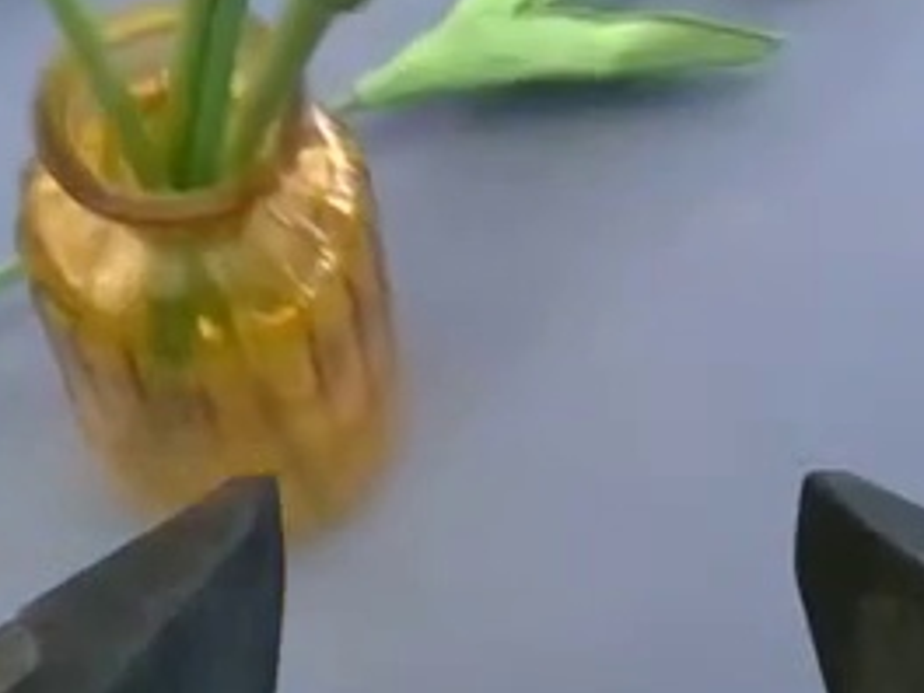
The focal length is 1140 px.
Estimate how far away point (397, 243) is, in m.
0.269
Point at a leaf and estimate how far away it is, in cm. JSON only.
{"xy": [477, 54], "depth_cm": 27.5}
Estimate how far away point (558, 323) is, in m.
0.264
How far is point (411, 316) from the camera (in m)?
0.262
